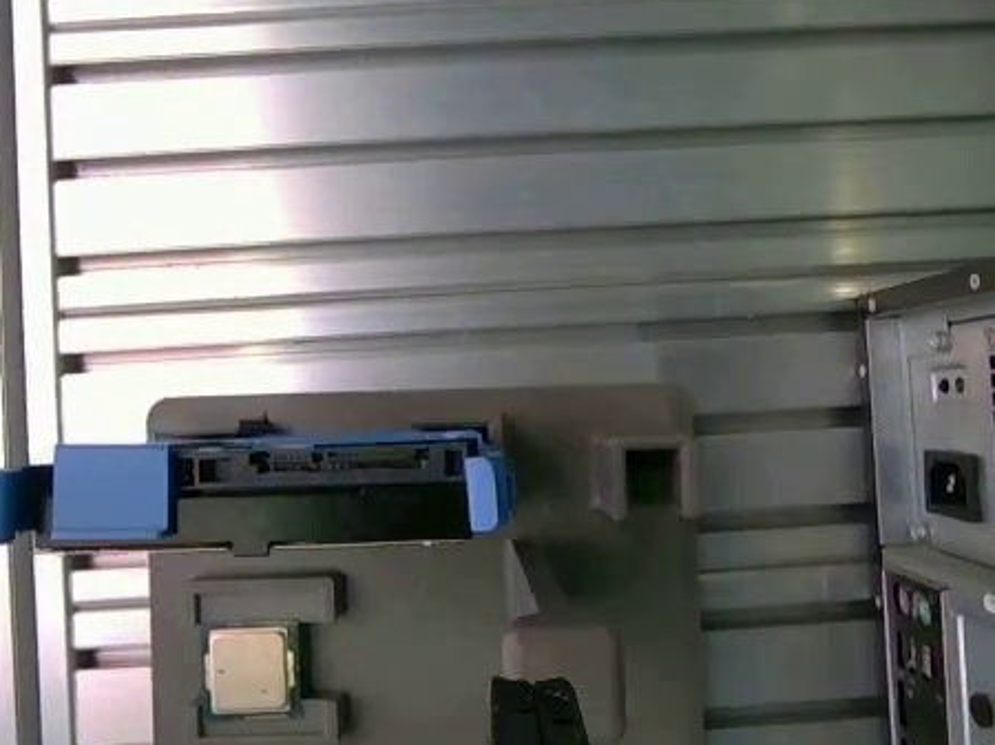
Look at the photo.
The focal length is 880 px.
- Would the small chip make it through a 20mm-wide passage? Return a boolean.
- false
